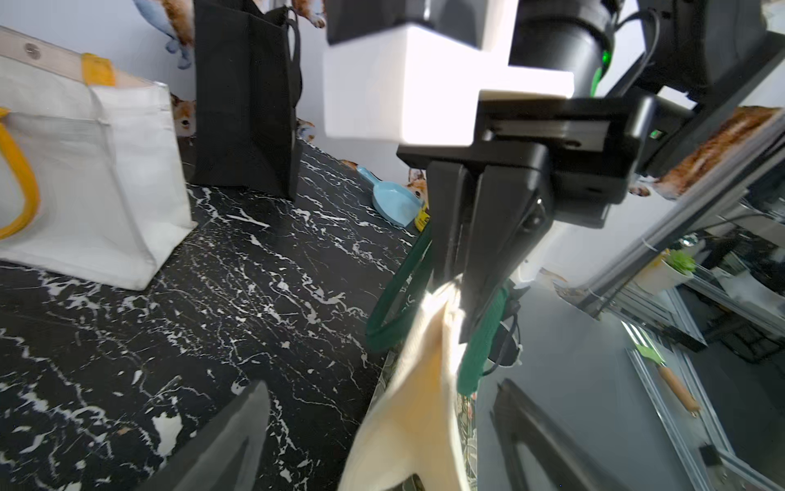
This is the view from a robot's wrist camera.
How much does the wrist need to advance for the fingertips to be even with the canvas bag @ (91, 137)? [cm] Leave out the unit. 22.2
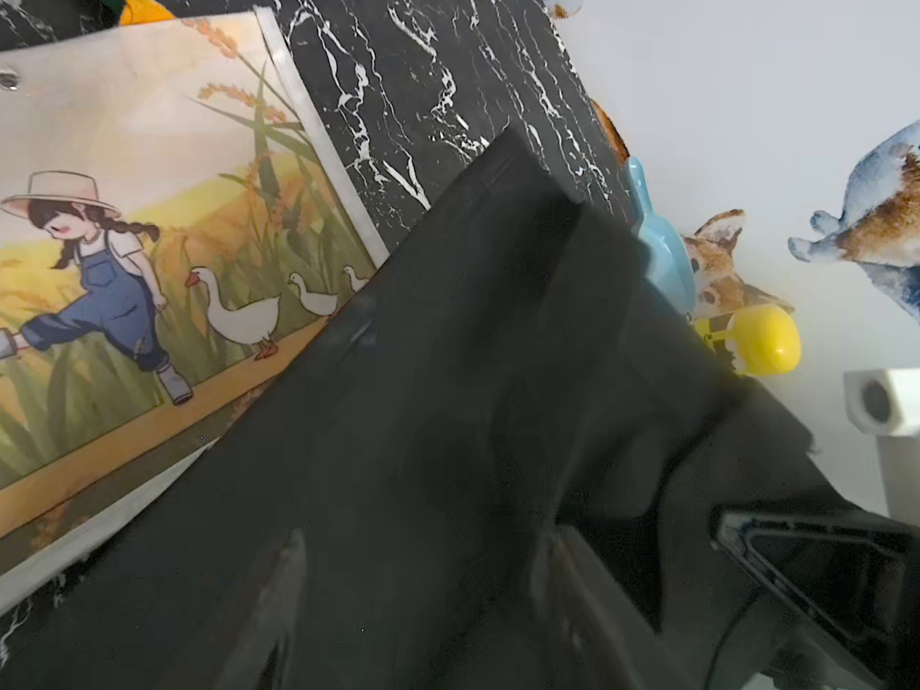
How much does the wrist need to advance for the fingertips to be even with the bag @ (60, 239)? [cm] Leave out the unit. 17.9
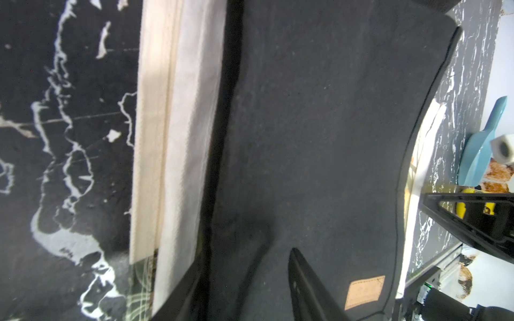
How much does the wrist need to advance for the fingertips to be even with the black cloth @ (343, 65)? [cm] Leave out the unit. 5.7
